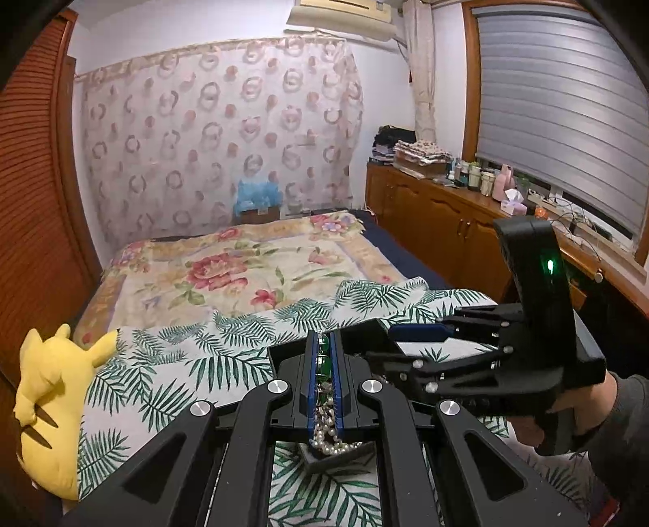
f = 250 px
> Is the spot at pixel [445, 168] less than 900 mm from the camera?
No
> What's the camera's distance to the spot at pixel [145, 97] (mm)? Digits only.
1094
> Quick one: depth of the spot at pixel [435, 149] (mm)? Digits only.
1507
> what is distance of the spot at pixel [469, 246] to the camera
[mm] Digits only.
1264
